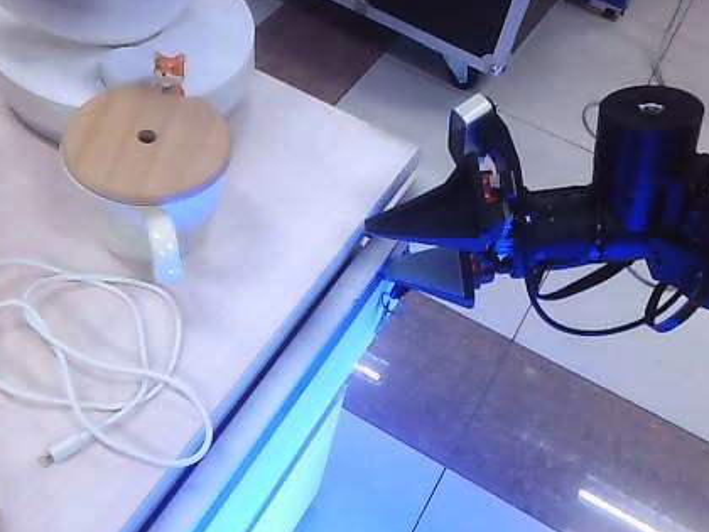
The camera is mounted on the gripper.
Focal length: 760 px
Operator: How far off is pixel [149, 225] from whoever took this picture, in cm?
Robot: 45.7 centimetres
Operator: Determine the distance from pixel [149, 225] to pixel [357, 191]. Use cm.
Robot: 18.9 centimetres
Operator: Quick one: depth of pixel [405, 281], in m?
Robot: 0.571 metres
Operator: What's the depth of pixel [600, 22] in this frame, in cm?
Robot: 222.0 centimetres
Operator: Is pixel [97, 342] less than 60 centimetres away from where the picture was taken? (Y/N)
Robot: Y
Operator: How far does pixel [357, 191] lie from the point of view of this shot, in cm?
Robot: 59.5 centimetres
